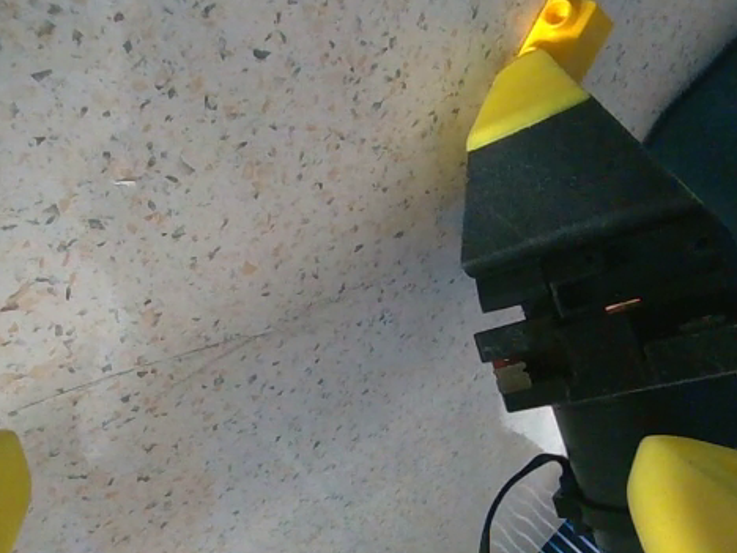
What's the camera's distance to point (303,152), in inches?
6.1 inches
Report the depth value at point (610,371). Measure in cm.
14.9 centimeters
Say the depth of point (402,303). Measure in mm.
236 millimeters
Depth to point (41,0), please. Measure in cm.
9.5 centimeters
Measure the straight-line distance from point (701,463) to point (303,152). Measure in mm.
110 millimeters
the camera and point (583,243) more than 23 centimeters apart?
no
